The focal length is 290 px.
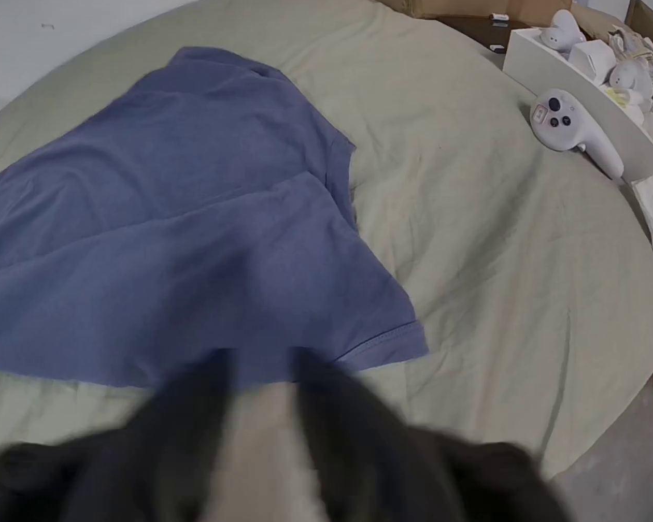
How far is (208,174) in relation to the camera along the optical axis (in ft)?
0.720

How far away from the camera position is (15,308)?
0.157 metres

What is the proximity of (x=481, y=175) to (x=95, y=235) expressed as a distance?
33.4 centimetres

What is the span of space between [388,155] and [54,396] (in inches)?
13.41

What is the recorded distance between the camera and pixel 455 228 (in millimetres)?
204

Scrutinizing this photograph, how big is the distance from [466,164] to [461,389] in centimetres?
17.6

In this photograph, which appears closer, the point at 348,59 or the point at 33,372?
the point at 33,372

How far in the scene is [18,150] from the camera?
30.6 cm

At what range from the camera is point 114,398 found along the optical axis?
0.152 m

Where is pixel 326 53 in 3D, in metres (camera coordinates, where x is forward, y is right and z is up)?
(0.327, 0.014, 0.271)

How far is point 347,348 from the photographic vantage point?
0.547ft

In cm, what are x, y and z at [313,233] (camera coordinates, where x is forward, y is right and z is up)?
(19.6, -0.8, 1.8)

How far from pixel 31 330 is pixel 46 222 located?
4.50 inches

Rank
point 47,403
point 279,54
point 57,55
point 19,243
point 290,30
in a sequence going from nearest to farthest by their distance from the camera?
point 47,403 < point 19,243 < point 279,54 < point 290,30 < point 57,55

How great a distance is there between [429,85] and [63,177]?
42.5cm

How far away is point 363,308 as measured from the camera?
175mm

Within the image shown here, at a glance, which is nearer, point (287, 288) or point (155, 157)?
point (287, 288)

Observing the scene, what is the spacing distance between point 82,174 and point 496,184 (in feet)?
1.290

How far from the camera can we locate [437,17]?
0.406 m

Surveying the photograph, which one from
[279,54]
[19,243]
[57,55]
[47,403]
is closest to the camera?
[47,403]

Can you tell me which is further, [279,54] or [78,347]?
[279,54]

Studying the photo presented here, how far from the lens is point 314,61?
0.318 metres

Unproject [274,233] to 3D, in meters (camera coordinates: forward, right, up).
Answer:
(0.194, -0.034, 0.018)
